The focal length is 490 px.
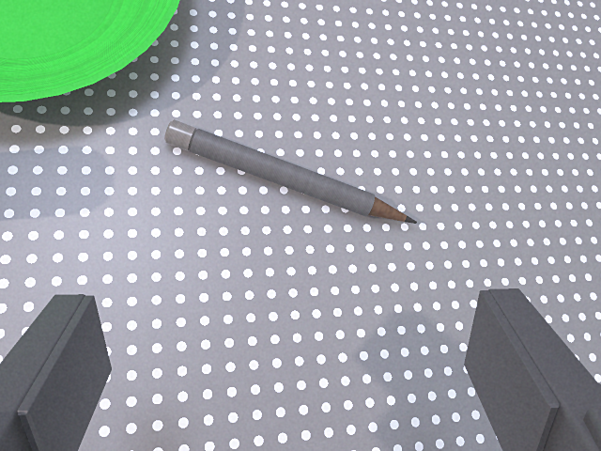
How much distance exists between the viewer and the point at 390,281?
227mm

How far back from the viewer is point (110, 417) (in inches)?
7.21

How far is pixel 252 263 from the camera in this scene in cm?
21.4

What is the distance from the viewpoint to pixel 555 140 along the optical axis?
0.275m

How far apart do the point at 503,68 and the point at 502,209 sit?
0.288ft

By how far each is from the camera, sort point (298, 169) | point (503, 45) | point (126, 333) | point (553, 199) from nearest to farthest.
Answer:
point (126, 333) < point (298, 169) < point (553, 199) < point (503, 45)

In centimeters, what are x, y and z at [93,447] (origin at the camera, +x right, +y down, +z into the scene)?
(-7.6, 8.2, 17.9)

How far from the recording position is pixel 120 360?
0.190 metres

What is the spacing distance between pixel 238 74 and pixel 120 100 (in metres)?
0.058

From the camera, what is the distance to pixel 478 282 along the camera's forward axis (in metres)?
0.237

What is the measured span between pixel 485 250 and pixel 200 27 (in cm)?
18.0

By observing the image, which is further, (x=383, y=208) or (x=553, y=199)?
(x=553, y=199)

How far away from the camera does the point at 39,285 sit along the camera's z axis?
0.191m

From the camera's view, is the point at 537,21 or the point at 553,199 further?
the point at 537,21

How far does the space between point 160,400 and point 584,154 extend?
25.3cm

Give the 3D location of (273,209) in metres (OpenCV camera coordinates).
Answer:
(-0.012, -0.008, 0.224)

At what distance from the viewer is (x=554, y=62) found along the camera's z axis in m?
0.293
